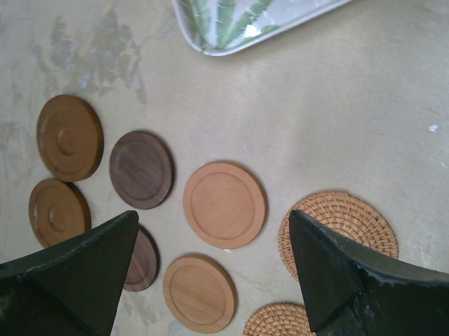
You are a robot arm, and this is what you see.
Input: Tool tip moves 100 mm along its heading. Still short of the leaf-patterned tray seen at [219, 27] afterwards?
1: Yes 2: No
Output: 1
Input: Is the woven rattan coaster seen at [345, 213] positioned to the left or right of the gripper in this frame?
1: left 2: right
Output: 2
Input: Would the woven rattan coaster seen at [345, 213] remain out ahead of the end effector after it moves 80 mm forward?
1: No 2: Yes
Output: 1
